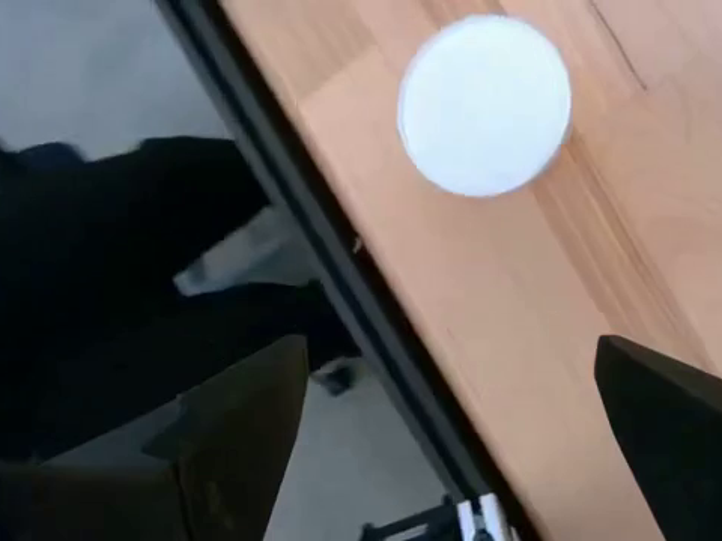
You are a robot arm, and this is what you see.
Prompt: Am I, at my fingertips, closer than 10 cm to the white cap located at <485, 104>?
a. Yes
b. No
Response: a. Yes

